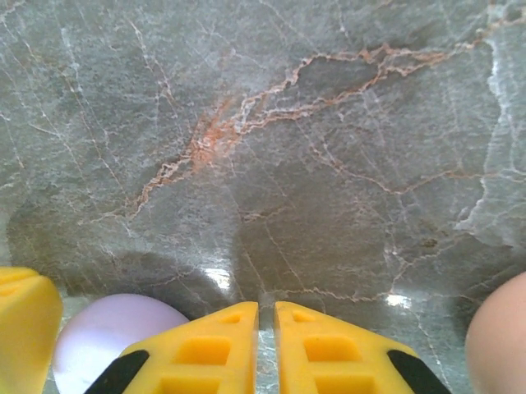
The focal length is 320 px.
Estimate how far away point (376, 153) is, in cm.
7.2
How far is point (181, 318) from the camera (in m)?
0.095
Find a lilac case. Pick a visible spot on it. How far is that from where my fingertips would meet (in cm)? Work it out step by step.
Where the fingertips would meet: at (267, 315), depth: about 9.3 cm
Lilac case: at (111, 335), depth: about 8.6 cm
Forward = object depth - fingertip depth = 8.6 - 9.3 = -0.7 cm
Right of the fingertips: about -4.2 cm
Down from the fingertips: about 0.3 cm
Total distance = sqrt(forward^2 + right^2 + down^2) = sqrt((-0.7)^2 + (-4.2)^2 + 0.3^2) = 4.3 cm
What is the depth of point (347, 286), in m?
0.085
